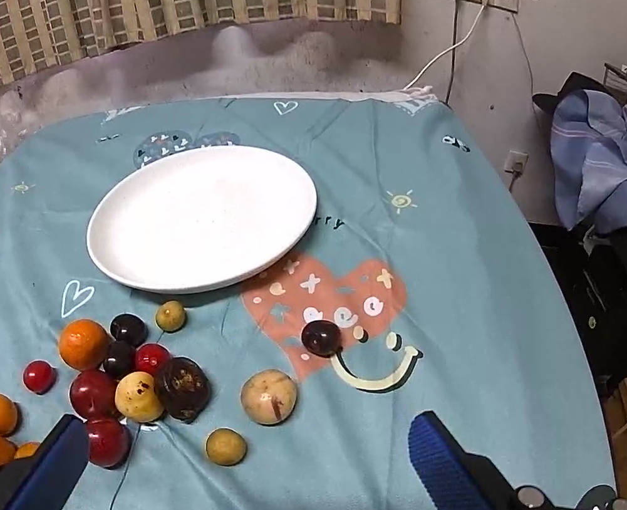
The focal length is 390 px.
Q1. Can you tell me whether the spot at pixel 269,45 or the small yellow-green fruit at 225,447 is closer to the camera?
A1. small yellow-green fruit at 225,447

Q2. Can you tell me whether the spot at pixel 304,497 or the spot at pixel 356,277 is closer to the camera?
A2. spot at pixel 304,497

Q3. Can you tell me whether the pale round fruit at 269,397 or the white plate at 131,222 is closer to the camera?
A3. pale round fruit

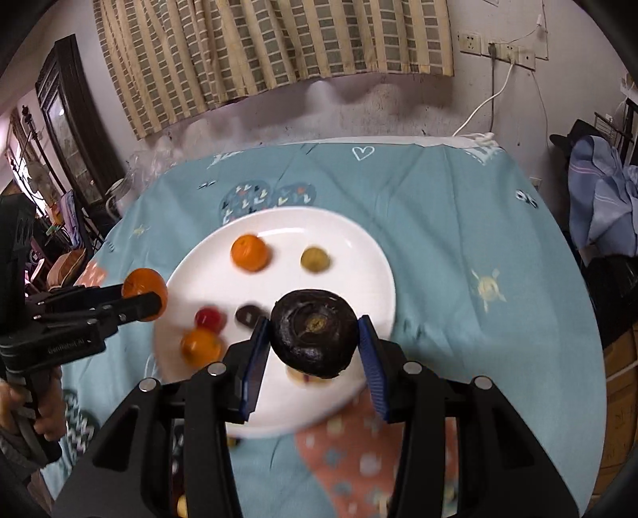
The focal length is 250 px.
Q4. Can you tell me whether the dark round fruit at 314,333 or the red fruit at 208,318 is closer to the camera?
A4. dark round fruit

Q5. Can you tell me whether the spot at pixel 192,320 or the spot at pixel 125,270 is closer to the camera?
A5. spot at pixel 192,320

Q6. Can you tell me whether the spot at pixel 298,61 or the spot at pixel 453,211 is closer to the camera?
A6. spot at pixel 453,211

